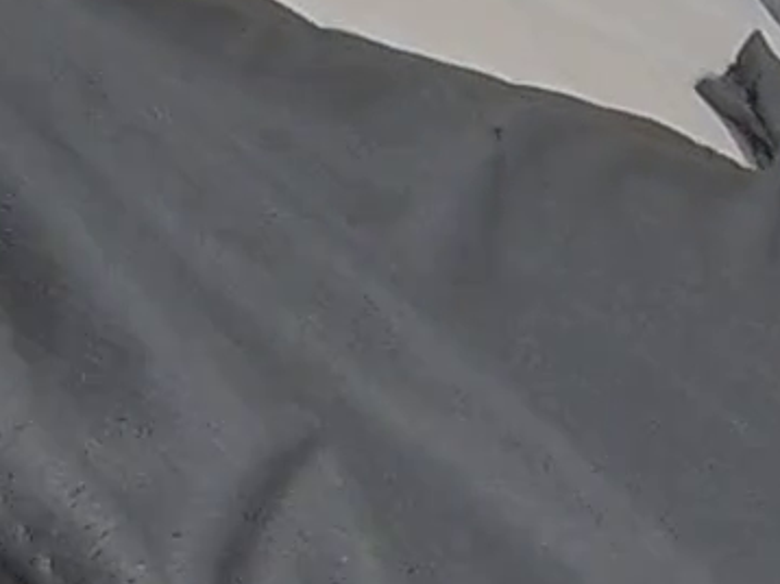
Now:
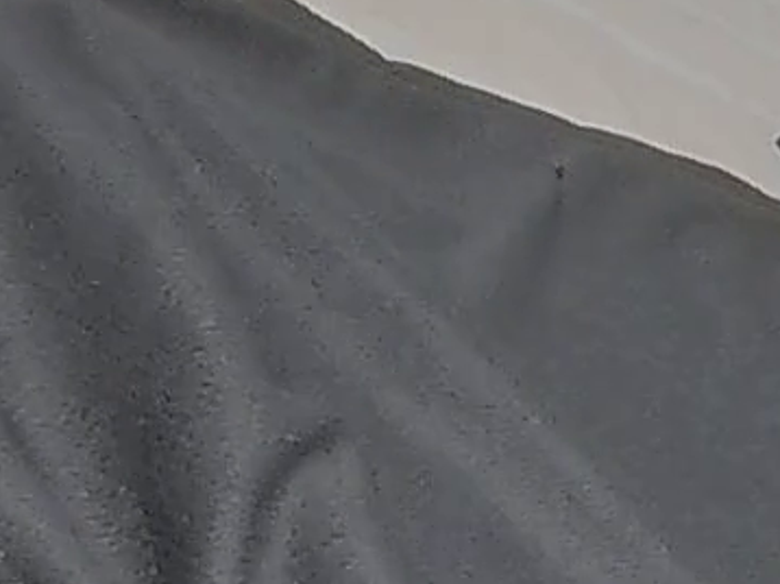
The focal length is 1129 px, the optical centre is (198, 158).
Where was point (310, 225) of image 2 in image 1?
[258, 208]
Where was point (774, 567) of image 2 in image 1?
[757, 529]
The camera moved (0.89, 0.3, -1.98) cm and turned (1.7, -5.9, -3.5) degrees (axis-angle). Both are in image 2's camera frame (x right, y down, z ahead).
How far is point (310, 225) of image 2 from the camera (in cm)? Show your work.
Match in image 1: (258, 208)
Lens distortion: small
Without the rotation = (258, 208) rotated by (-1.7, 5.9, 3.5) degrees = (372, 250)
Disparity in x = 372 - 310 = 62 px
Pixels from centre = 372 - 198 = 174 px
Depth = (focal length * move right - pixels from centre * move ahead) / disparity = (1129 * 0.89 - 174 * (-1.98)) / 62 = (1004.81 - (-344.52)) / 62 = 1349.33 / 62 = 21.8 cm
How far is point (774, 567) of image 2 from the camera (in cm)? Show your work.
Match in image 1: (757, 529)
Lens distortion: too large to triangulate
Depth by eye: about 22.2 cm
